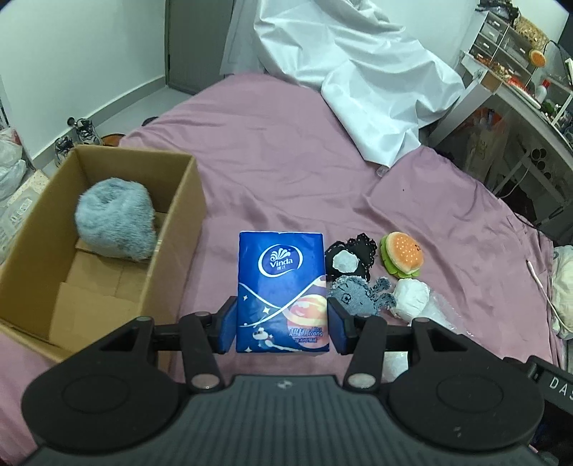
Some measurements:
Depth reading at the point at x=78, y=302 in mm?
approx. 208 millimetres

Is it the point at x=195, y=82 or the point at x=427, y=290 that's farther from the camera?
the point at x=195, y=82

Looking at this photo, what's the depth of the point at x=165, y=167 in mm?
approx. 225 millimetres

From where this photo was taken, how far away is the point at x=225, y=101 in mm?
approx. 432 millimetres

i need the depth for the point at x=425, y=342
[mm]
approx. 75 millimetres

